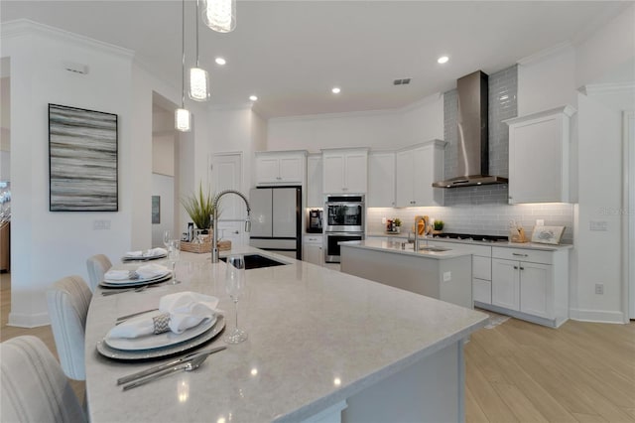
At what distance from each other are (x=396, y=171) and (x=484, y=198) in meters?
1.43

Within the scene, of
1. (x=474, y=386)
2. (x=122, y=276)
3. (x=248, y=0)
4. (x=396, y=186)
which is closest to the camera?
(x=122, y=276)

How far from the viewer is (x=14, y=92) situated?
294 cm

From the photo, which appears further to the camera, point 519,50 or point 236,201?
point 236,201

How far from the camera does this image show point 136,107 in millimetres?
3605

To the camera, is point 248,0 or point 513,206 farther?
point 513,206

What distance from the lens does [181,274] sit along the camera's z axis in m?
1.63

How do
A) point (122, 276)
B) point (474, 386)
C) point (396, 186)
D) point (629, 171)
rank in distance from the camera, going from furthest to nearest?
point (396, 186) > point (629, 171) > point (474, 386) > point (122, 276)

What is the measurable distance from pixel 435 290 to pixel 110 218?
3.70m

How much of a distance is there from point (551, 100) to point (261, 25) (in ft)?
11.7

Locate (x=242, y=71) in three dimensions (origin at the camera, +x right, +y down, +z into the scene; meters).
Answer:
(-1.06, -1.97, 3.92)

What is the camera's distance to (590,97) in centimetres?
314

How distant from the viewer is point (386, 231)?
5051mm

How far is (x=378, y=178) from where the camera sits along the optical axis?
4977 mm

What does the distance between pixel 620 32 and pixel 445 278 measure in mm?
2946

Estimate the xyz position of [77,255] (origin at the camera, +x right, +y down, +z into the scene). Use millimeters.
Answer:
(-2731, 503, 3162)

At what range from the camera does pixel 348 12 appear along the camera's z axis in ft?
9.02

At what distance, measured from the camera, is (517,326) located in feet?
9.91

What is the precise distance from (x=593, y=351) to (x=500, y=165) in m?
2.35

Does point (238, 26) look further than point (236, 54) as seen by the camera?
No

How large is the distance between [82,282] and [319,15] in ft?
9.78

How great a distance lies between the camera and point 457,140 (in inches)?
167

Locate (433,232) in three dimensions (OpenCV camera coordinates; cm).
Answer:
(187, 35, 449)
